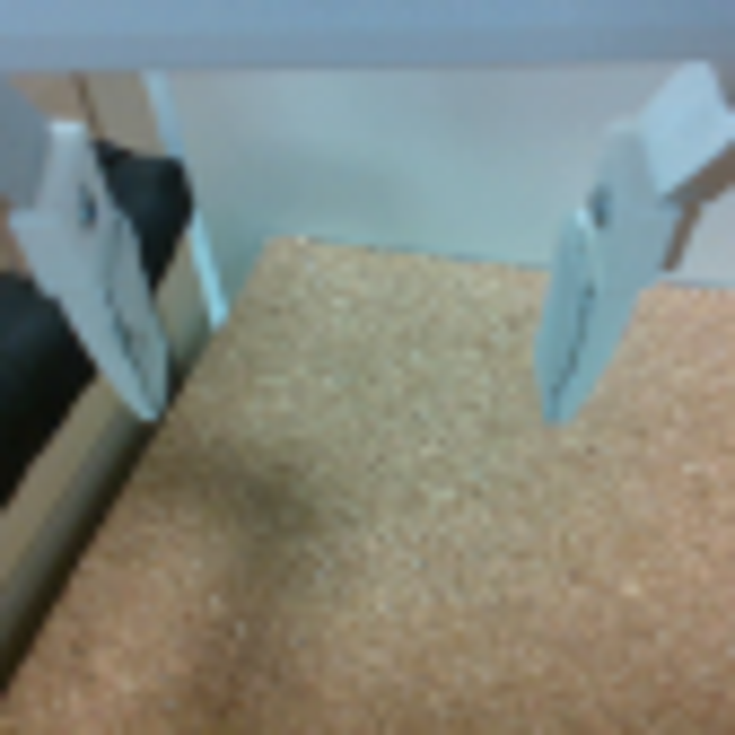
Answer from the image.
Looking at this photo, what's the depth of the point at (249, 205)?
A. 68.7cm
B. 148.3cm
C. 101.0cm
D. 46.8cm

D

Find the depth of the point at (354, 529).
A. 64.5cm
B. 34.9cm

B

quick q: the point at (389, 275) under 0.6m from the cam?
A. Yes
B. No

A

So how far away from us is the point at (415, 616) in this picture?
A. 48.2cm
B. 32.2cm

B

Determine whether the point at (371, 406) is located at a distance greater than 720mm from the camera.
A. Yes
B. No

B

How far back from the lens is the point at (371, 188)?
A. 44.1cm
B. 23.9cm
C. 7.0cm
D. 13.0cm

A

